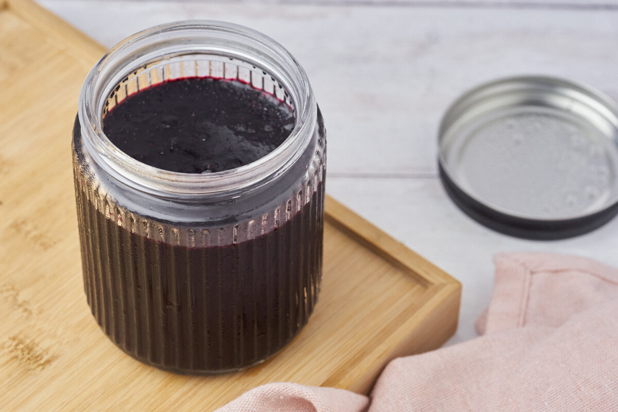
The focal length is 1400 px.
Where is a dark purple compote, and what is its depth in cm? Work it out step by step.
Pixel: (201, 278)
Edges: (194, 78), (204, 372)
Span in the image = √((204 - 194)² + (372 - 78)²) = 294 px
Actual span ≈ 10.4 cm
Depth = focal length × actual span / span in the image = 1400 × 10.4 / 294 = 49.5 cm
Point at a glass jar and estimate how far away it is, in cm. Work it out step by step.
Pixel: (196, 223)
Edges: (191, 21), (206, 372)
Span in the image = √((206 - 191)² + (372 - 21)²) = 351 px
Actual span ≈ 12.3 cm
Depth = focal length × actual span / span in the image = 1400 × 12.3 / 351 = 49.1 cm
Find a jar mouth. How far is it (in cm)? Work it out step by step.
Pixel: (172, 55)
Edges: (80, 107), (313, 98)
Span in the image = √((313 - 80)² + (107 - 98)²) = 233 px
Actual span ≈ 8.2 cm
Depth = focal length × actual span / span in the image = 1400 × 8.2 / 233 = 49.3 cm
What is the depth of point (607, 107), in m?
0.69
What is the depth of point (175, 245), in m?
0.47
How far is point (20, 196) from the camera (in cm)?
58.9
